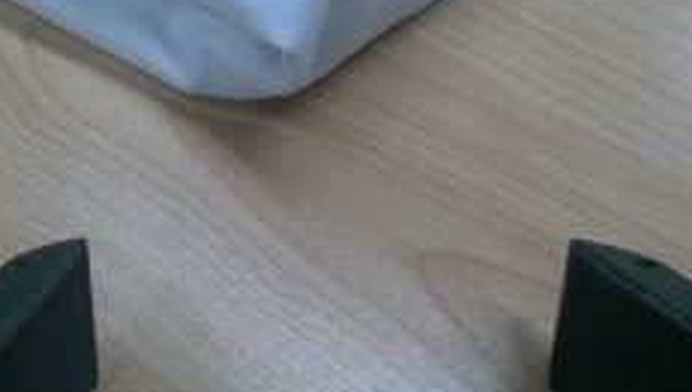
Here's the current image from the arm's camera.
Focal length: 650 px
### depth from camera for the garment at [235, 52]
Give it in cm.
12 cm

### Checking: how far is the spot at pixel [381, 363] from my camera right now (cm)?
10 cm

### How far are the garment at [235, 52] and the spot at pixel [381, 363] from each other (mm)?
59 mm

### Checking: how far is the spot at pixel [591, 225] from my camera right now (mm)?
125 mm

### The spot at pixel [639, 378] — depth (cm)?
8 cm

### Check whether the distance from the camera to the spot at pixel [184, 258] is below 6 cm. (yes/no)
No

